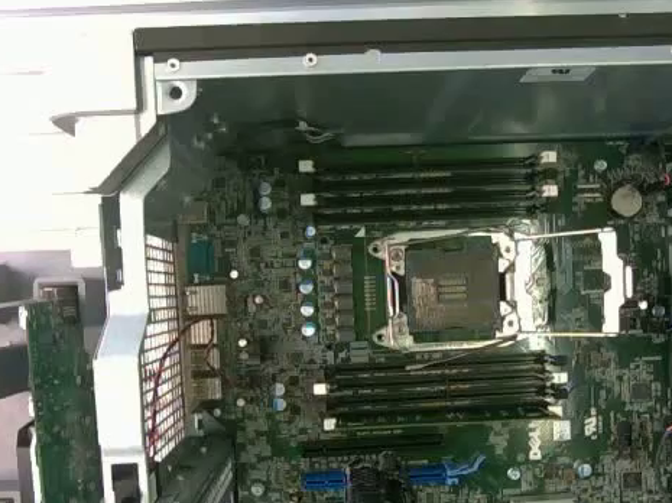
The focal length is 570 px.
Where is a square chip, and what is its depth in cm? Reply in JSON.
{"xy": [454, 278], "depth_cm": 35.8}
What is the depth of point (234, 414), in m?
0.358
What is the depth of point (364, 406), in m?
0.358
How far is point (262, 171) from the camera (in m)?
0.353
